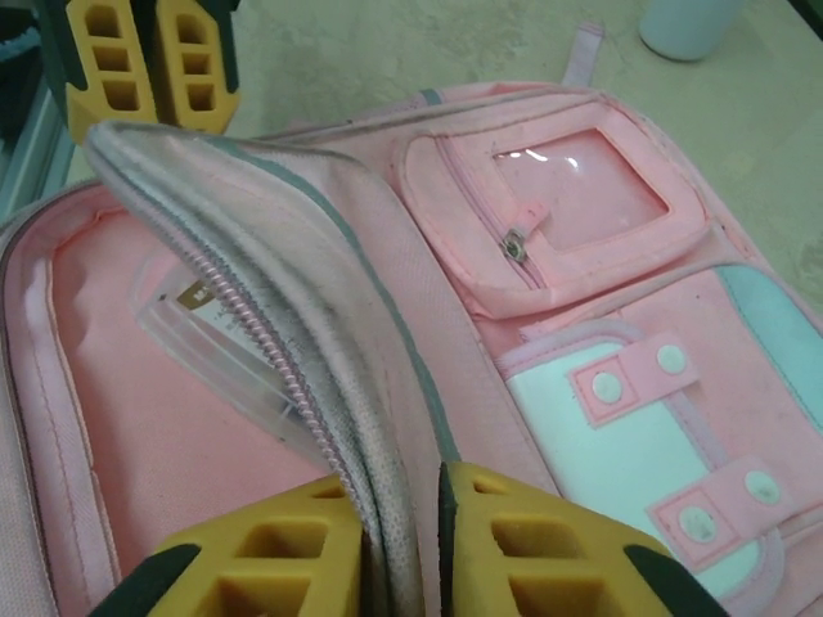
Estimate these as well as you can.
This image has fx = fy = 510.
Q1. If you covered the left half of this photo with your hand, would most of the pink buckle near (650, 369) still be visible?
A1. yes

Q2. Which side of the photo is the pink buckle on, left or right?
A2. right

